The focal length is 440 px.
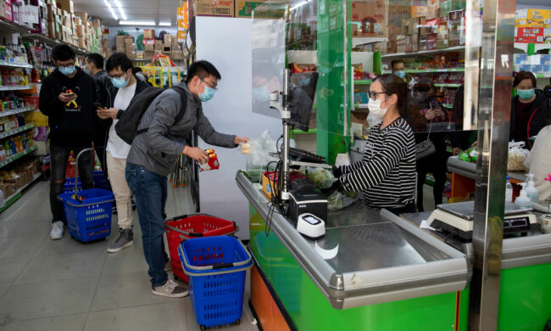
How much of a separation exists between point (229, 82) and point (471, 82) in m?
2.89

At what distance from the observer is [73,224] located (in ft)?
14.8

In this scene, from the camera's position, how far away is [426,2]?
7.08 feet

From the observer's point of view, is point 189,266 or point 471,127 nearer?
point 471,127

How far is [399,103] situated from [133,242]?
10.5 ft

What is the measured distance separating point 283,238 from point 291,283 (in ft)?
1.03

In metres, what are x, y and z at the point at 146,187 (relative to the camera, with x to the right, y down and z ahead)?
(-0.91, 0.16, 3.12)

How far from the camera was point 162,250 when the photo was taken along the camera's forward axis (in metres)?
3.32

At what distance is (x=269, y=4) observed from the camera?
3.05 m

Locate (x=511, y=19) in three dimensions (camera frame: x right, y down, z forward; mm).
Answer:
(837, -516, 1573)

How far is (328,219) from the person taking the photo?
7.51ft

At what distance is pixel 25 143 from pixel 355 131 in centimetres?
662

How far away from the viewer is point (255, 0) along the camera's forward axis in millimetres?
4496

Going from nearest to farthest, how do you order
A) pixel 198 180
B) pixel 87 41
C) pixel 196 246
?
pixel 196 246, pixel 198 180, pixel 87 41

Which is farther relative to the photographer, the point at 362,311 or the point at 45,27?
the point at 45,27

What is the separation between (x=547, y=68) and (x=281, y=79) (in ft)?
18.3

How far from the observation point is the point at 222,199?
14.8 ft

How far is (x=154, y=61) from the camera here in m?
7.10

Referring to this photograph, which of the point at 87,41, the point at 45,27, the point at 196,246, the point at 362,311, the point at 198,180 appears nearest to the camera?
the point at 362,311

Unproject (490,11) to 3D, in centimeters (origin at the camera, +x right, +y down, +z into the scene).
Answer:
(76, -54, 157)

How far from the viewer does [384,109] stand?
7.96 ft

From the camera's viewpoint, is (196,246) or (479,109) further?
(196,246)

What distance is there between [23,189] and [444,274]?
6654 mm
